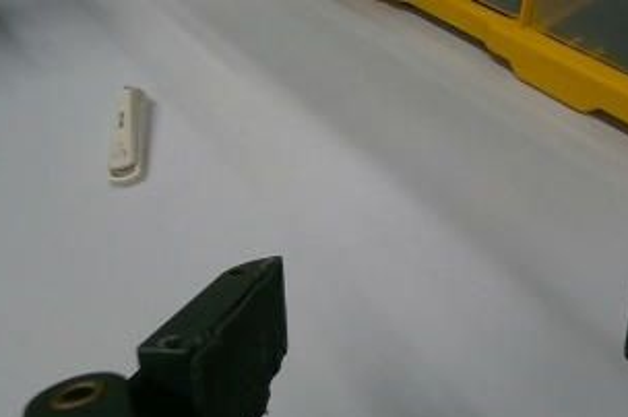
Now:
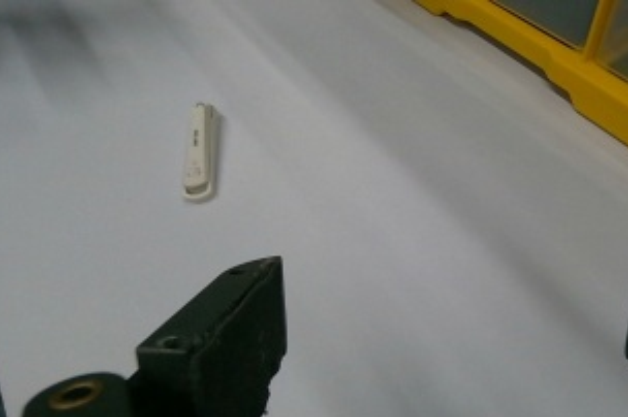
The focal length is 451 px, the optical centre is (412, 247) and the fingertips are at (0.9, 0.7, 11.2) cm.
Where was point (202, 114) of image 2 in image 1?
[129, 96]
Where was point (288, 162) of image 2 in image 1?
[223, 141]
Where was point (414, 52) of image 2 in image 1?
[353, 34]
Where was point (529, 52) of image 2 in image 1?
[468, 24]
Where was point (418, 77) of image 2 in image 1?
[358, 56]
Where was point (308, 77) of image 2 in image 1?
[244, 60]
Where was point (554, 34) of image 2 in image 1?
[489, 4]
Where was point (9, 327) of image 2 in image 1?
out of view
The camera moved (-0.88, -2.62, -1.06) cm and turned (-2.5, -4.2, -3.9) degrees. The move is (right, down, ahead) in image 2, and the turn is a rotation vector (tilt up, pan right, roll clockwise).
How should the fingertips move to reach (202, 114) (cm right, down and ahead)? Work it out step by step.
Same point in image 1: (129, 96)
Lens distortion: small
Corrected for the turn = (129, 96) rotated by (2.5, 4.2, 3.9) degrees = (180, 63)
Disparity in y = 63 − 114 = -51 px
Pixels from centre = 63 − 247 = -184 px
Depth = (focal length × move down − pixels from centre × move ahead) ÷ disparity = (451 × (-2.62) − (-184) × (-1.06)) ÷ (-51) = (-1181.62 − 195.04) ÷ (-51) = -1376.66 ÷ (-51) = 27.0 cm
Right of the camera = (x − centre x) × depth ÷ focal length = (202 − 412) × 27.0 ÷ 451 = -12.6 cm
Down from the camera = (y − centre y) × depth ÷ focal length = (114 − 247) × 27.0 ÷ 451 = -8.0 cm
From the fingertips = (right, down, depth) − fingertips = (-12.6, -8.0, 27.0) − (0.9, 0.7, 11.2) = (-13.5, -8.7, 15.8) cm
Is that point where the fingertips would close? no
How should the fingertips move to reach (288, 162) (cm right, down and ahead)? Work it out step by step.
Same point in image 1: (223, 141)
Lens distortion: small
Corrected for the turn = (223, 141) rotated by (2.5, 4.2, 3.9) degrees = (267, 112)
Disparity in y = 112 − 162 = -50 px
Pixels from centre = 112 − 247 = -135 px
Depth = (focal length × move down − pixels from centre × move ahead) ÷ disparity = (451 × (-2.62) − (-135) × (-1.06)) ÷ (-50) = (-1181.62 − 143.1) ÷ (-50) = -1324.72 ÷ (-50) = 26.5 cm
Right of the camera = (x − centre x) × depth ÷ focal length = (288 − 412) × 26.5 ÷ 451 = -7.3 cm
Down from the camera = (y − centre y) × depth ÷ focal length = (162 − 247) × 26.5 ÷ 451 = -5.0 cm
From the fingertips = (right, down, depth) − fingertips = (-7.3, -5.0, 26.5) − (0.9, 0.7, 11.2) = (-8.2, -5.7, 15.3) cm
Is that point where the fingertips would close? no
